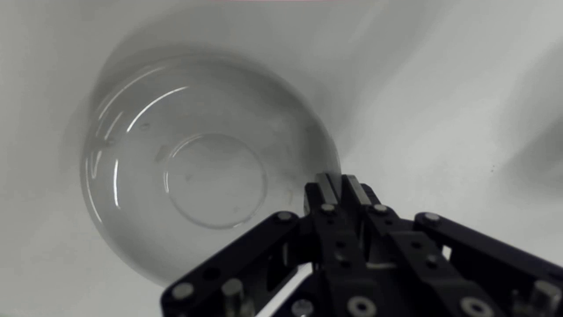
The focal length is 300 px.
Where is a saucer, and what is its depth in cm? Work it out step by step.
Position in the image: (215, 180)
Endpoints: (89, 210), (301, 99)
Apparent span = sqrt((301 - 89)^2 + (210 - 99)^2) = 239 px
True span ≈ 15.2 cm
Distance = focal length * true span / apparent span = 300 * 15.2 / 239 = 19.1 cm
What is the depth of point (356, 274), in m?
0.081
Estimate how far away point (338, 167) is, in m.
0.183
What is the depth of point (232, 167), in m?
0.189
